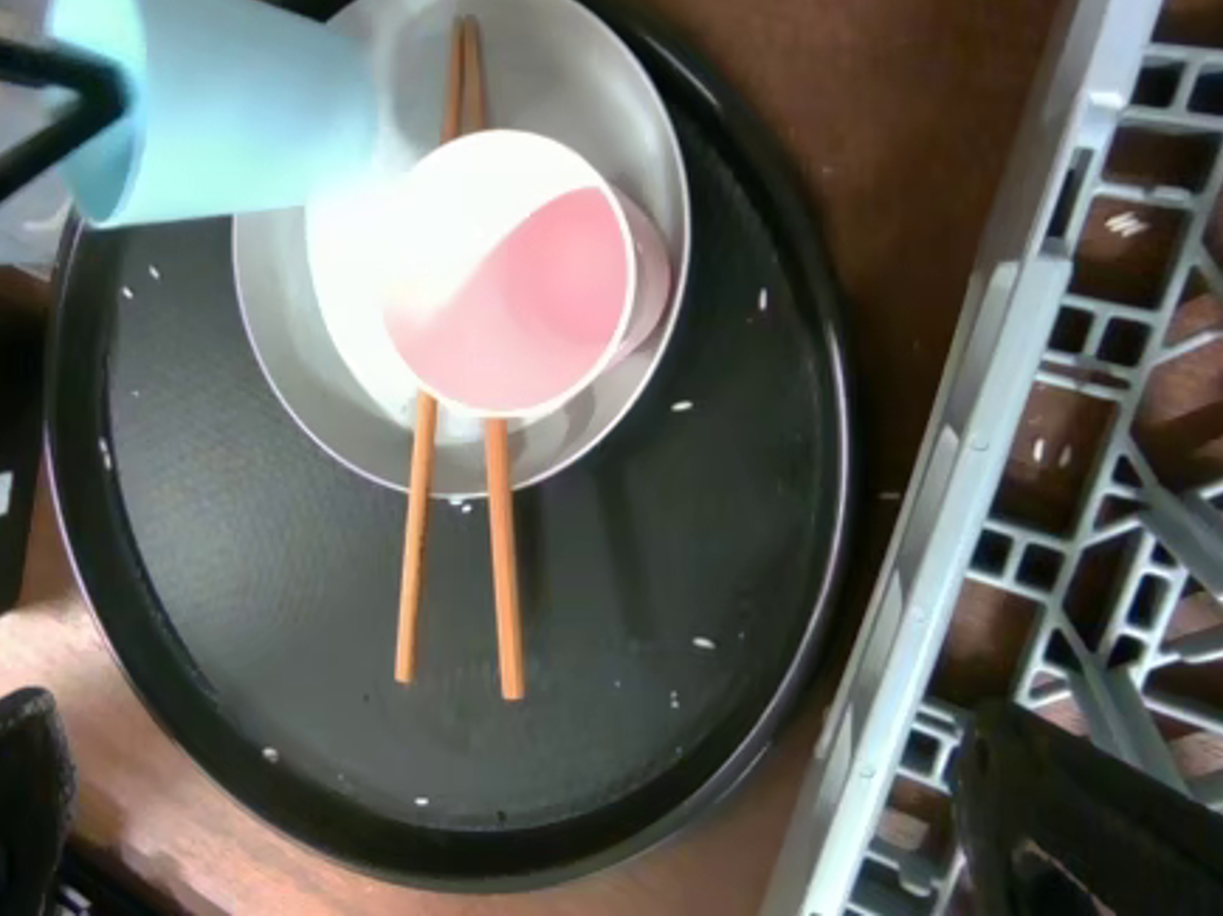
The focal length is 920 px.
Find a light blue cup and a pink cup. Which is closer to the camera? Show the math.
Light blue cup: pixel (240, 136), depth ≈ 28.3 cm
Pink cup: pixel (497, 198), depth ≈ 25.6 cm
Comparison: 25.6 < 28.3
Closer to the camera: pink cup
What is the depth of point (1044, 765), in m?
0.080
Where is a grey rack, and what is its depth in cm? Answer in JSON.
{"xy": [1199, 548], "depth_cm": 22.1}
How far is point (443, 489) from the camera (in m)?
0.339
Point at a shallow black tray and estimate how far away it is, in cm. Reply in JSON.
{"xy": [466, 790], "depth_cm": 37.2}
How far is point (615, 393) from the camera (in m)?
0.313
